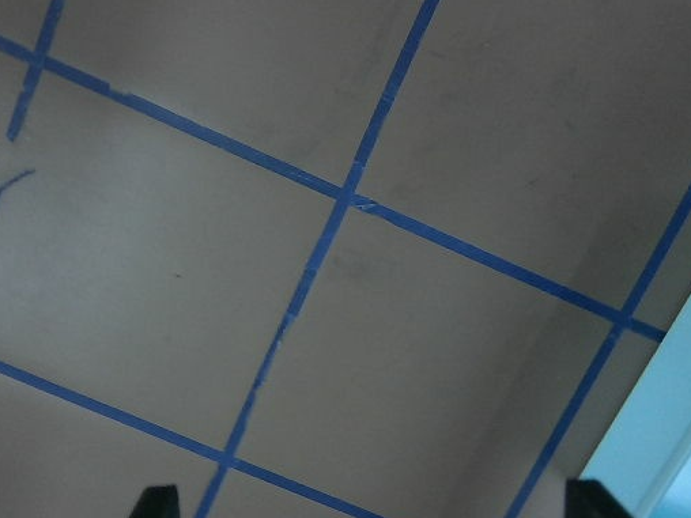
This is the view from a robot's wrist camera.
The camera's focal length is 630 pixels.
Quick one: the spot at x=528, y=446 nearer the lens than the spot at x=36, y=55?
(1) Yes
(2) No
(2) No

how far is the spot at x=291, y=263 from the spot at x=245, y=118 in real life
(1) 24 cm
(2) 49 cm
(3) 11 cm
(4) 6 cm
(3) 11 cm

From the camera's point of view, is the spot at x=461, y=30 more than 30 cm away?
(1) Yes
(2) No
(1) Yes

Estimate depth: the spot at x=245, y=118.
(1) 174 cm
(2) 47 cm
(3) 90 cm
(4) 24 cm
(2) 47 cm

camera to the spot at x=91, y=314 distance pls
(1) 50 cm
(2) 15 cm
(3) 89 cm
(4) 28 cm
(1) 50 cm

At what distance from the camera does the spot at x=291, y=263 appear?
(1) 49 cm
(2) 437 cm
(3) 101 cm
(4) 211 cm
(1) 49 cm

